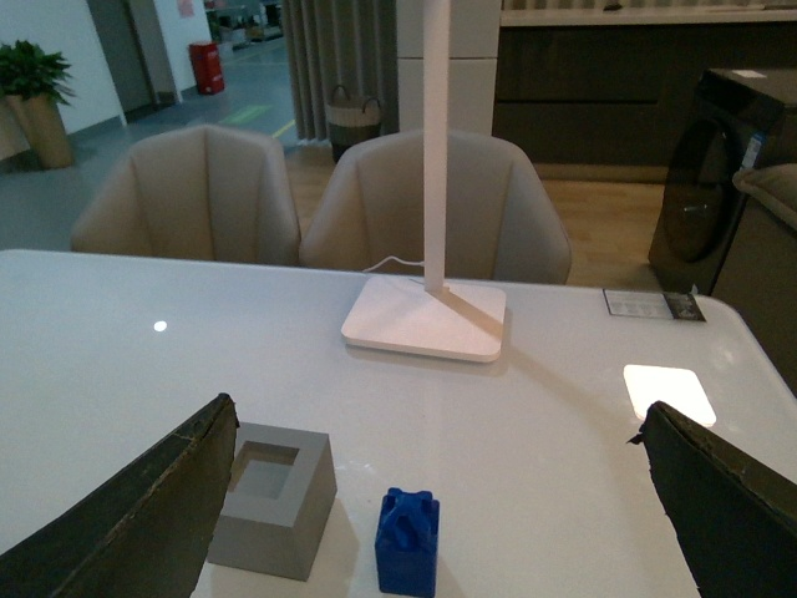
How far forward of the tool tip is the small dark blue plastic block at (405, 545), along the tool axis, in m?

About 0.145 metres.

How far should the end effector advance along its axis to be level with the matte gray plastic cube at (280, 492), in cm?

Around 18.5 centimetres to go.

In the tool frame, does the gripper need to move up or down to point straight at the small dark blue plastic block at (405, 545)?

For pointing at the small dark blue plastic block at (405, 545), the required vertical shift in gripper coordinates is down.

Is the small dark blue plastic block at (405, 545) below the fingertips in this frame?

Yes.

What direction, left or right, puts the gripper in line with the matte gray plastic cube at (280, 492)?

It's left for the matte gray plastic cube at (280, 492).

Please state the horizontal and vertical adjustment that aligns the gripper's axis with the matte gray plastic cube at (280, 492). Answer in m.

To center the matte gray plastic cube at (280, 492) on the tool axis, the gripper moves 0.101 metres to the left and 0.251 metres down.

